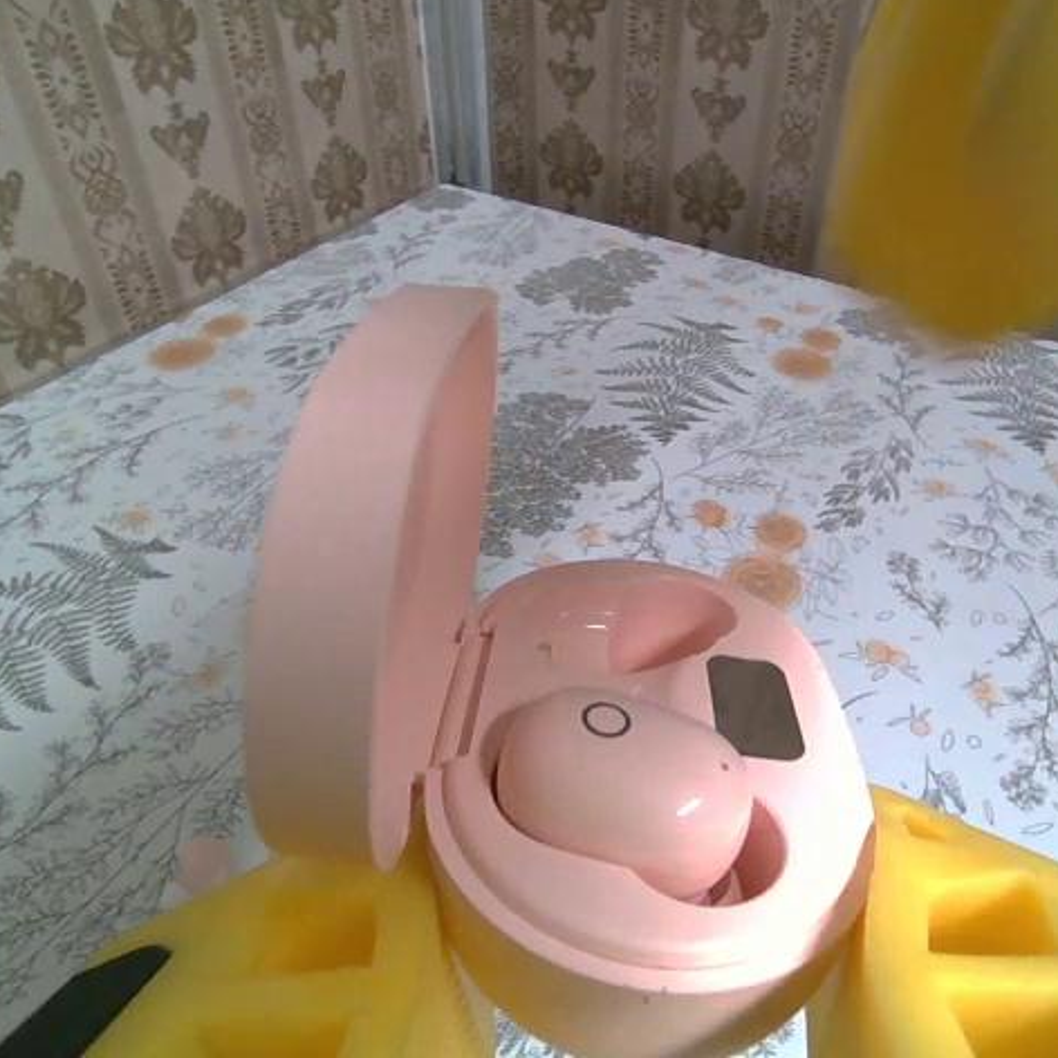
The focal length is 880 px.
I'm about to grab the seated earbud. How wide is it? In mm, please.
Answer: 13 mm
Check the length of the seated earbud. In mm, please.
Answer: 21 mm
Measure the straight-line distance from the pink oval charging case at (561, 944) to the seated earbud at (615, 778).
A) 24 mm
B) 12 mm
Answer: B) 12 mm
